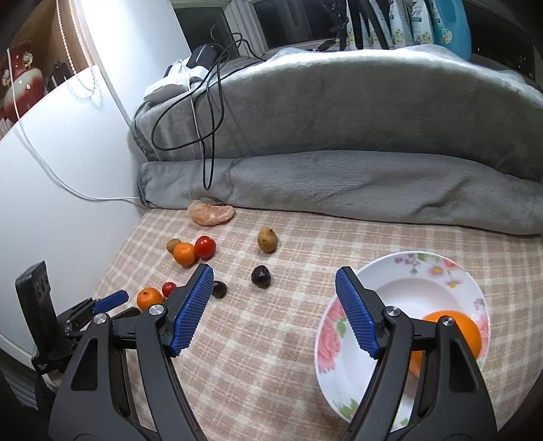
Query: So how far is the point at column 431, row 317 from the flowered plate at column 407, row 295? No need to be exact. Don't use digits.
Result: Six centimetres.
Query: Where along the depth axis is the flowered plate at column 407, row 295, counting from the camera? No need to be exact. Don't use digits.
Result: Seventeen centimetres.
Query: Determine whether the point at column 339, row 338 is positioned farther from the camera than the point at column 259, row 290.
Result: No.
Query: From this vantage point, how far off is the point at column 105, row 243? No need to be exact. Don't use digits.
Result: Thirty-six centimetres.
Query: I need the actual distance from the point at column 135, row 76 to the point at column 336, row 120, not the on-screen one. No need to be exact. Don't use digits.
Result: Fifty centimetres.
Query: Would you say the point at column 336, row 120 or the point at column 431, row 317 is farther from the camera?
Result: The point at column 336, row 120.
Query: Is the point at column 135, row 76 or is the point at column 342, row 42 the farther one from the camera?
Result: The point at column 135, row 76.
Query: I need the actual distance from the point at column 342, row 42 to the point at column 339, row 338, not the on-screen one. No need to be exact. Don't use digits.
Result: Forty-four centimetres.
